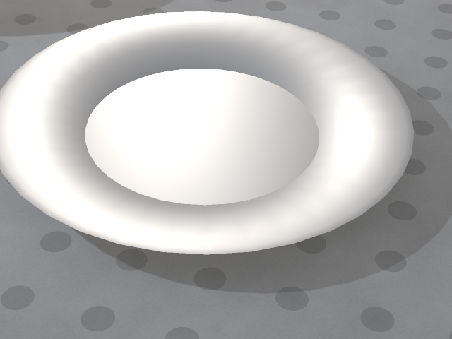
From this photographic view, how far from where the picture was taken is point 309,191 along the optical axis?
1.146 ft

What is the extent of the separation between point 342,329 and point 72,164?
131mm

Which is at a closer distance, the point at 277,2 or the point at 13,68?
the point at 13,68

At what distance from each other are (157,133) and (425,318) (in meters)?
0.145

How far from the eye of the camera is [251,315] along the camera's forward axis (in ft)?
1.016

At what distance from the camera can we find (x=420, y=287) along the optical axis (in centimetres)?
32.3

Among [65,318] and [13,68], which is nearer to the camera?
[65,318]

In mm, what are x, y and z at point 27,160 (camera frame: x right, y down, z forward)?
(-81, -4, 355)

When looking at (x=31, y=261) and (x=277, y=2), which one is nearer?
(x=31, y=261)

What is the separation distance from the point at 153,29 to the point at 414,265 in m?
0.190

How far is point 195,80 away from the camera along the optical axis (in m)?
0.423

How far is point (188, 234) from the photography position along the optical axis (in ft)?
1.061

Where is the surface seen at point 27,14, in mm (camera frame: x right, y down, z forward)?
(-109, -85, 479)

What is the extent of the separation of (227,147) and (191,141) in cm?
1.6

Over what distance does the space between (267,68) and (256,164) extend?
74mm

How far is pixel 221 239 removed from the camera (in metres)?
0.320

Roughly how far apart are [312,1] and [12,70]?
177 millimetres

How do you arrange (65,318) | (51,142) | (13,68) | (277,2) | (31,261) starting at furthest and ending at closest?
(277,2) > (13,68) > (51,142) > (31,261) > (65,318)

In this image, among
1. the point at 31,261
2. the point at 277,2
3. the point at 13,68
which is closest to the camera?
the point at 31,261

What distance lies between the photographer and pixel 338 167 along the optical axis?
1.188 ft

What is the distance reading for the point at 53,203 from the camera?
1.092ft

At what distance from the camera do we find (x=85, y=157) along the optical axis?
37.0 centimetres

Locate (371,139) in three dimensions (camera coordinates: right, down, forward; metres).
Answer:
(0.062, -0.013, 0.376)
